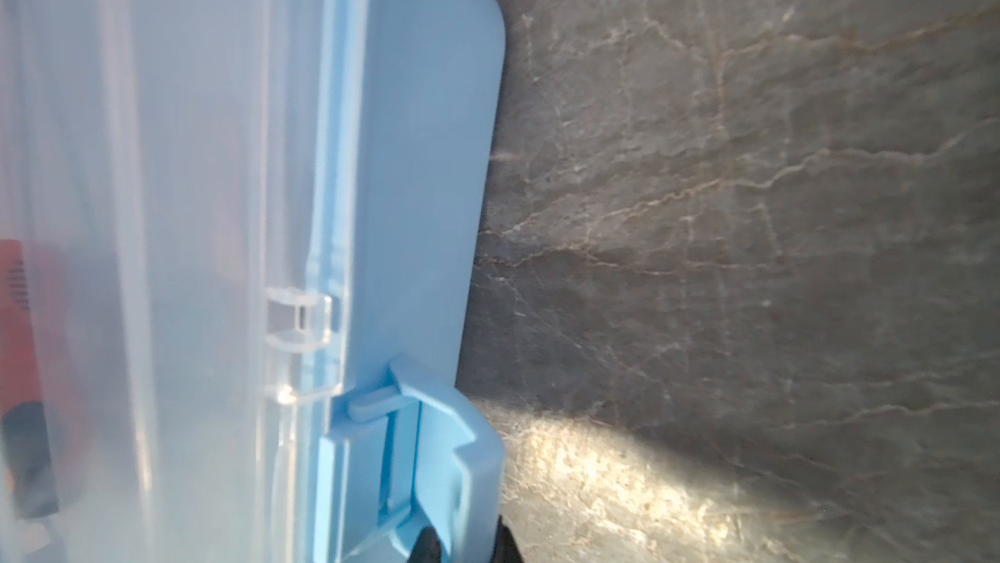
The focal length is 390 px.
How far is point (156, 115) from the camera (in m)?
0.065
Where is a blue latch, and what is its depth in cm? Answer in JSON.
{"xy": [409, 449], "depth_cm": 9.9}
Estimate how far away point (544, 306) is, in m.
0.129
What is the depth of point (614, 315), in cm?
11.8
